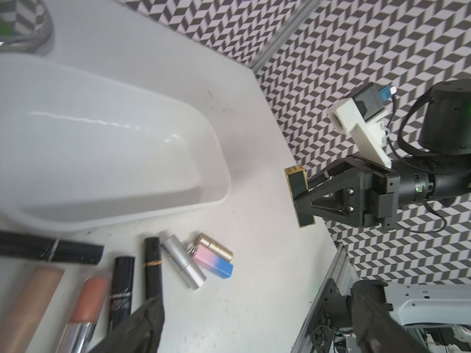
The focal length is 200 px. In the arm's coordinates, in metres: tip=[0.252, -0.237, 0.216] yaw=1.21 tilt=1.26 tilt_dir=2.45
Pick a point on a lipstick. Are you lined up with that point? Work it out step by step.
Lipstick: at (296, 184)
Going straight down, the gripper lands at: (115, 328)
Offset right in the picture ≈ 0.105 m
Offset up in the picture ≈ 0.137 m
Picture right, in the arm's axes = (cos(yaw), sin(yaw)) = (cos(1.21), sin(1.21)) = (0.353, 0.936)
Picture up, in the arm's axes = (-sin(yaw), cos(yaw)) = (-0.936, 0.353)
Move = offset right × picture right + offset up × picture up = 0.105 × (0.353, 0.936) + 0.137 × (-0.936, 0.353) = (-0.091, 0.147) m
Goal = tip + move = (0.252, -0.237) + (-0.091, 0.147) = (0.161, -0.090) m
Distance to move = √((-0.091)² + 0.147²) = 0.173 m
Lined up (within 0.02 m)? 0.173 ≥ 0.02, so no
